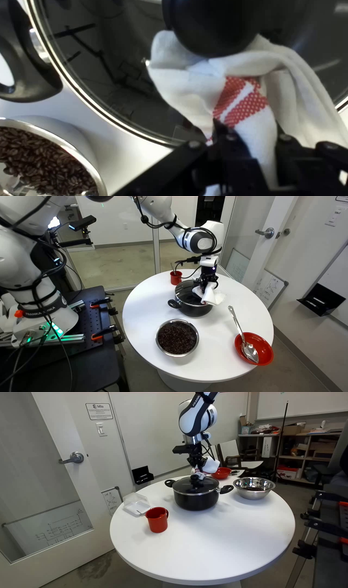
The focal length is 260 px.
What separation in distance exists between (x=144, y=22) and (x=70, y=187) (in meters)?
0.269

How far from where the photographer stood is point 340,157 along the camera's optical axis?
0.358 ft

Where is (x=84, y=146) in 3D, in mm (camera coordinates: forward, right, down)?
(335, -111, 59)

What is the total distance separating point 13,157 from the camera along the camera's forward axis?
1.271 ft

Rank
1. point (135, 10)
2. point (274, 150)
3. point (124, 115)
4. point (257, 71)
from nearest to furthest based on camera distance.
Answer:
point (274, 150), point (257, 71), point (124, 115), point (135, 10)

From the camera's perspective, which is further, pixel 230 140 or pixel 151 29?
pixel 151 29

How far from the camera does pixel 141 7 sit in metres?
0.294

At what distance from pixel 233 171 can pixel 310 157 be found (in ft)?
0.112

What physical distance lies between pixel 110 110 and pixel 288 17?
0.209 metres

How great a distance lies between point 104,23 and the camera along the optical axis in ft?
0.957

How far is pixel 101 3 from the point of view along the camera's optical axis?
287 mm

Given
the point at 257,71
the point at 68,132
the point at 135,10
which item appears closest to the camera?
the point at 257,71

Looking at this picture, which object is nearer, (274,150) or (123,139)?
(274,150)

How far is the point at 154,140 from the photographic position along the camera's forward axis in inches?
9.73

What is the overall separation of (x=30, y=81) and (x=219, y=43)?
6.77 inches

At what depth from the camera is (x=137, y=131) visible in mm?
243

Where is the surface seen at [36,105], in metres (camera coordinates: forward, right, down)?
(0.366, -0.182, 0.010)

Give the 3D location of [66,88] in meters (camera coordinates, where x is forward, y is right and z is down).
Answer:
(0.349, -0.137, -0.012)

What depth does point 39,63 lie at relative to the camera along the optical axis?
0.750ft

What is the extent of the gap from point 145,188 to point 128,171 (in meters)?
0.338

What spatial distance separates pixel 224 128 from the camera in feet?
0.458

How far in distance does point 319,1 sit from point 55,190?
0.428 meters

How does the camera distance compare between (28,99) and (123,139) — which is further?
(123,139)
